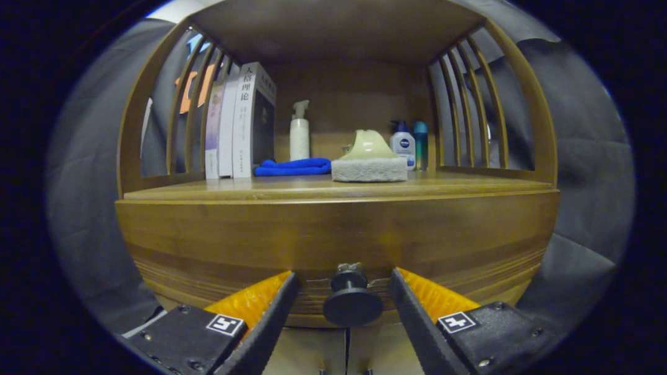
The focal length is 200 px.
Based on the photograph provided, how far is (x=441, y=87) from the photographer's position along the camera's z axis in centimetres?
45.3

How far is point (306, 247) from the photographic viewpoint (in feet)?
0.448

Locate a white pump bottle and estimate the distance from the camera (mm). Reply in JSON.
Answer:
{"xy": [299, 131], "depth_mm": 481}

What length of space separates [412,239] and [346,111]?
575 mm

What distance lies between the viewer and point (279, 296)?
4.05 inches

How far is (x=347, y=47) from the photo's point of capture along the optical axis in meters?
0.405

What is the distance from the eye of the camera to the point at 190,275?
0.143 m

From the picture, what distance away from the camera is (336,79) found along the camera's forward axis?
0.591 metres

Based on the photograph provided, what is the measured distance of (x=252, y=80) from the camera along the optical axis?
0.348m

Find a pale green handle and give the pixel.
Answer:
(369, 158)

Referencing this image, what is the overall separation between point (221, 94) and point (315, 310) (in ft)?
1.575

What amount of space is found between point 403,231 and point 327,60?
1.972ft

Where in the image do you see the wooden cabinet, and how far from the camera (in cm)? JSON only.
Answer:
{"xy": [338, 229], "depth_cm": 13.5}

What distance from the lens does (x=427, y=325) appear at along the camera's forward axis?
0.062m

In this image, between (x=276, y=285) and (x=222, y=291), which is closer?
(x=276, y=285)

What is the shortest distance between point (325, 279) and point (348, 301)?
4.0 cm

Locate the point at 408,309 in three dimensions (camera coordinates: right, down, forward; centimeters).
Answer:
(4.4, 8.3, 9.0)

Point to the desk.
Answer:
(473, 187)

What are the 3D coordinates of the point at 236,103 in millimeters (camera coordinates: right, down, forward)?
(-208, -208, 352)

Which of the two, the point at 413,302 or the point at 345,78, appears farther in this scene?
the point at 345,78

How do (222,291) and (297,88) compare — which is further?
(297,88)

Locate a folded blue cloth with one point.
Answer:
(293, 167)
